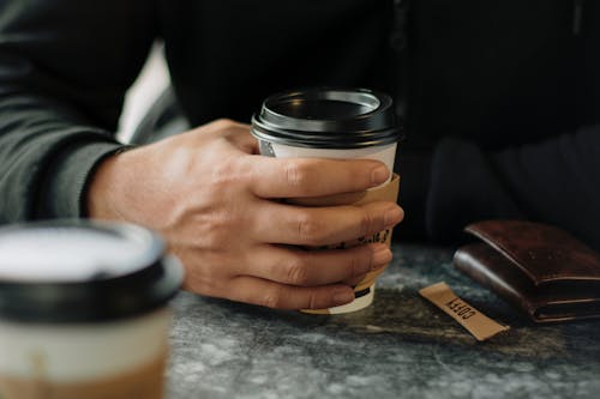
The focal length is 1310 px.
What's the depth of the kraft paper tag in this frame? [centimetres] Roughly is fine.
71 centimetres.
